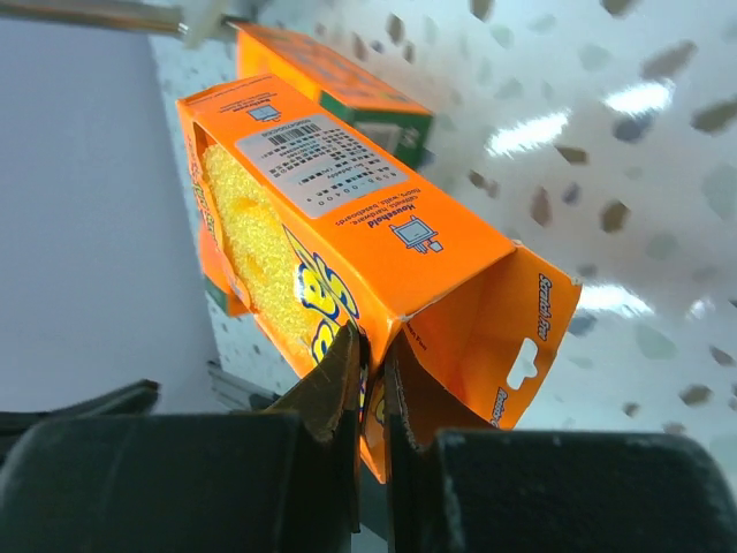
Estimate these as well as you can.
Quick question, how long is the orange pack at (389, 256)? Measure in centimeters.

15.4 cm

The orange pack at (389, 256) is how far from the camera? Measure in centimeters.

11.9 cm

